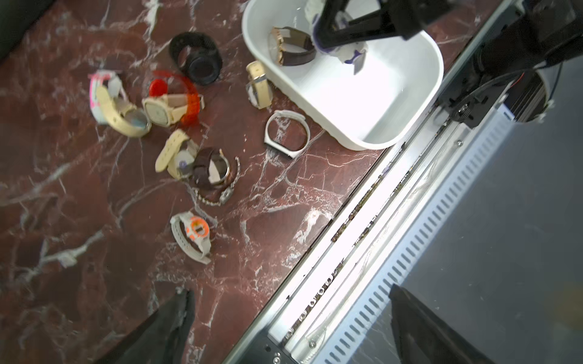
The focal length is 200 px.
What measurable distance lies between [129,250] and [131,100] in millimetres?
204

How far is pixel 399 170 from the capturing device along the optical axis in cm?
31.2

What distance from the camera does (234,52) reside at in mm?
313

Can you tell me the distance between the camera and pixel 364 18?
0.479ft

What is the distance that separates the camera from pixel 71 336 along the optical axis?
0.276 m

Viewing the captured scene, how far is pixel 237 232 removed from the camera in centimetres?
29.5

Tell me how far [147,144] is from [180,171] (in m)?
0.065

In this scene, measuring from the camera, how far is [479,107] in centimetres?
31.2

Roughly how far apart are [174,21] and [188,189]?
244mm

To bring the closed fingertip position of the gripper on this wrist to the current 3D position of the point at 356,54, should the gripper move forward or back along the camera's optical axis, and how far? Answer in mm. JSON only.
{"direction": "forward", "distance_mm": 91}

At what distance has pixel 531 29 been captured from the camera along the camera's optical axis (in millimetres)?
250

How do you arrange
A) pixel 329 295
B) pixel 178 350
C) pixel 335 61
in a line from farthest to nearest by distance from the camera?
pixel 335 61 → pixel 329 295 → pixel 178 350

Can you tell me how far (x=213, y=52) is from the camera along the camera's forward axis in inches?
10.87

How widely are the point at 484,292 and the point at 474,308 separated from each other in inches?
1.05

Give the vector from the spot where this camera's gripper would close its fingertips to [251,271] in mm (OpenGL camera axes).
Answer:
(-57, -71, -197)

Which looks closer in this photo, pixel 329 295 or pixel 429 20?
pixel 429 20

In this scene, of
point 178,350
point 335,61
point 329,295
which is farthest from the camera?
point 335,61

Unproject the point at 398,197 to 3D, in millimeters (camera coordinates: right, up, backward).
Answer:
(162, -22, -307)

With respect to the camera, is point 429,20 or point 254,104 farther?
point 254,104

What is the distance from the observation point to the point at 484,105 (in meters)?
0.313

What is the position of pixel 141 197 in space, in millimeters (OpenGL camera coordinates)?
(-215, -22, -293)

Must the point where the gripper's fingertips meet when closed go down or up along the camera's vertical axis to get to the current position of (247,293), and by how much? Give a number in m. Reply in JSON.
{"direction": "down", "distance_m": 0.099}

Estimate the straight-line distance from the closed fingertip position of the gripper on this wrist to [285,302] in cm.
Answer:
22.5

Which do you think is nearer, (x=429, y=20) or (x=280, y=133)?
(x=429, y=20)

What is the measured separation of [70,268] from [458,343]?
16.71 inches

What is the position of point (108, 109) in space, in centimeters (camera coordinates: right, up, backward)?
(-21.2, 7.8, -23.7)

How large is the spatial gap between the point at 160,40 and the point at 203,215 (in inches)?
10.15
